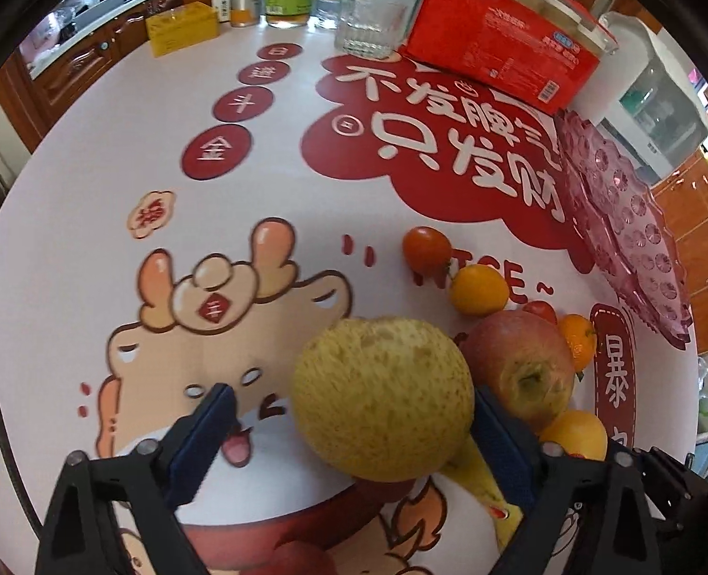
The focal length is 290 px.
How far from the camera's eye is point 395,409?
3.19 inches

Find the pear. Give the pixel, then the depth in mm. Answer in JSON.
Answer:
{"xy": [381, 398], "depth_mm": 82}

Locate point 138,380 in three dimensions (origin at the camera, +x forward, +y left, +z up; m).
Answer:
(0.120, 0.116, -0.048)

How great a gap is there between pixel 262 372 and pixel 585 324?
199 mm

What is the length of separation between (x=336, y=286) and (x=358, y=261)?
0.020 meters

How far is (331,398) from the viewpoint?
86mm

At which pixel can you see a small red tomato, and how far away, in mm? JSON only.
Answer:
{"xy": [426, 249], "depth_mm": 153}

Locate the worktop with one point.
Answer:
(87, 184)

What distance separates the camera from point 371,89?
0.802ft

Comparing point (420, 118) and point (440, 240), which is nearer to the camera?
point (440, 240)

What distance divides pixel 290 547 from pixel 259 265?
0.490 feet

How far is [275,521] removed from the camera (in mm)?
108

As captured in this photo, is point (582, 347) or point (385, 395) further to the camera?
point (582, 347)

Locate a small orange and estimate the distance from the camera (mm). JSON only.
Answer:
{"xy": [478, 289], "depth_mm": 146}

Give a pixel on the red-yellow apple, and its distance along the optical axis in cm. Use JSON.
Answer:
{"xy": [521, 365], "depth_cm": 10.8}

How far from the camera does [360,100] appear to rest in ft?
0.760

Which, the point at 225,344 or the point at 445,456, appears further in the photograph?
the point at 225,344

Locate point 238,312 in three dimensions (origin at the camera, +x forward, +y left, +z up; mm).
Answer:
(144, 61, -13)

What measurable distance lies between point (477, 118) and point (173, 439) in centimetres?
35.9

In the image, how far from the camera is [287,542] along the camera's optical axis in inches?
4.08

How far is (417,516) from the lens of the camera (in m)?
0.119

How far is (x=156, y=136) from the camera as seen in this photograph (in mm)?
182
